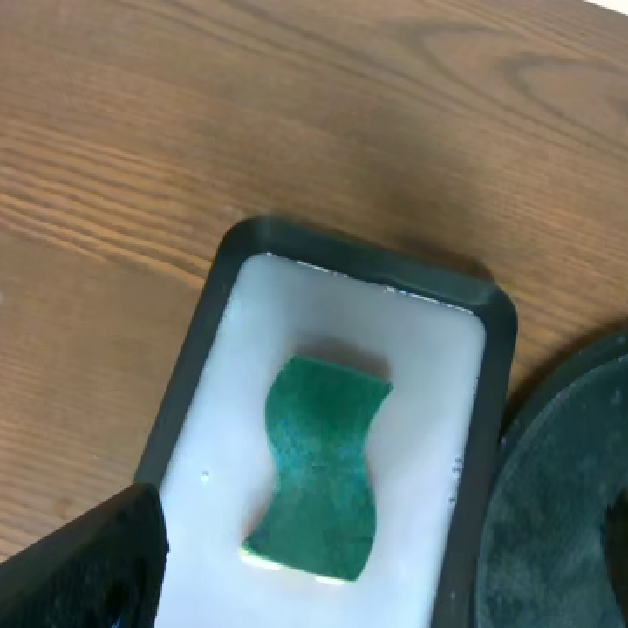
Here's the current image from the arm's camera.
Q: Would moving the gripper 3 inches in its pointing direction leave it still before the green sponge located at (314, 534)?
A: Yes
Q: Could you tell me how far to the left or right the green sponge is from the fingers?
A: I'd say 1.5 inches to the left.
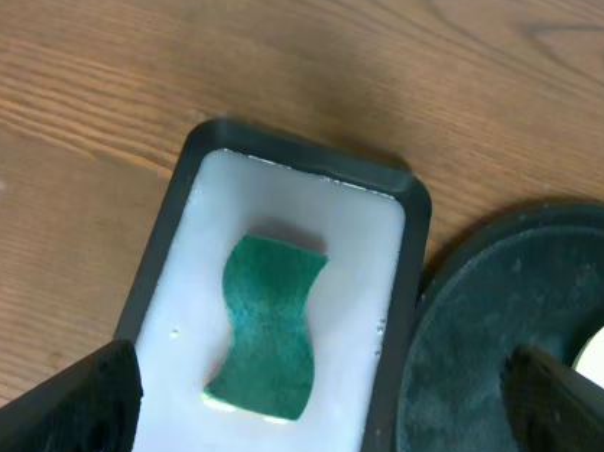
Q: Would moving the gripper 2.5 inches in its pointing direction leave it still before the green sponge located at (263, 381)?
A: Yes
Q: Could you tell me how far to the left or right the green sponge is from the fingers?
A: I'd say 1.5 inches to the left.
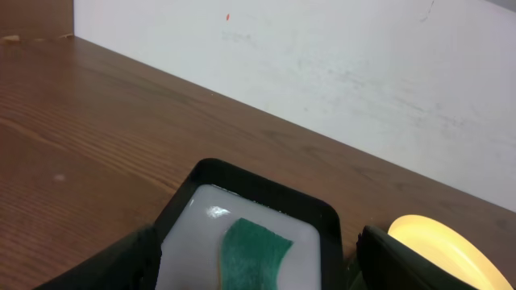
Q: Would moving the gripper 2.8 inches in its pointing direction leave it still before the green sponge?
A: Yes
Q: Could you tell me how far to the left or right the green sponge is from the fingers?
A: I'd say 0.2 inches to the left.
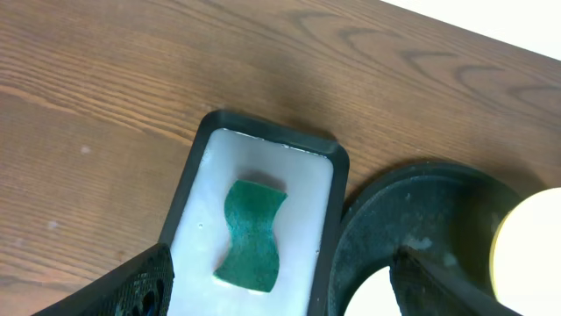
Q: Would moving the gripper 3 inches in its pointing direction leave it still before the green sponge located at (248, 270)?
A: Yes
Q: Could you tell me how far to the left or right the green sponge is from the fingers?
A: I'd say 1.4 inches to the left.
